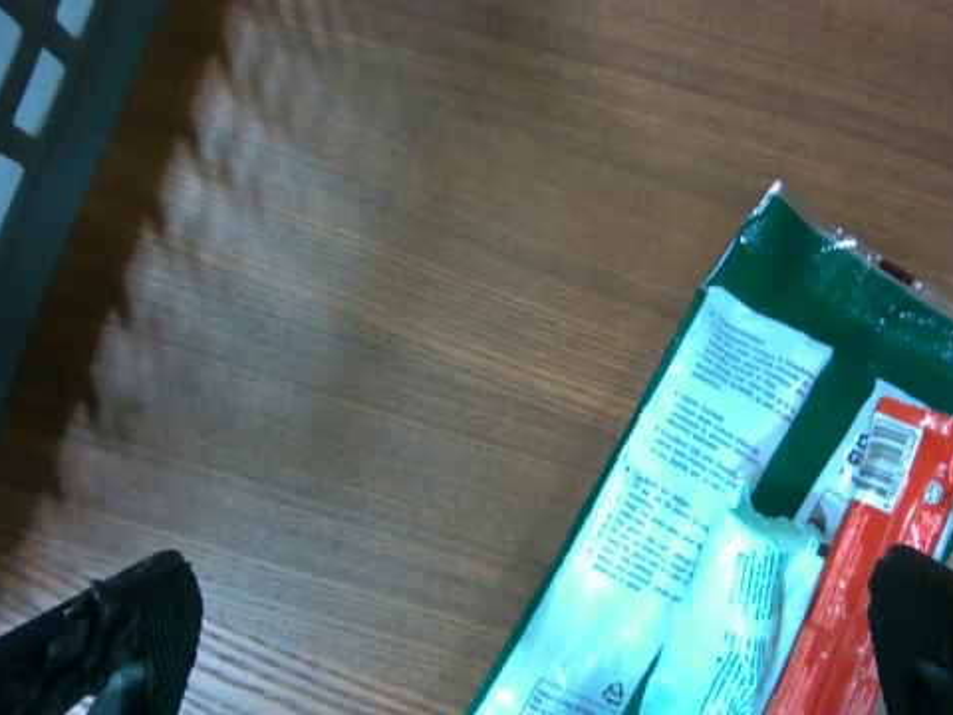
Ignoring sideways offset, the green packet is ahead of the fingertips along the approach axis by 6.1 inches.
The lateral move that lines the hand up with the green packet is 4.2 inches to the right.
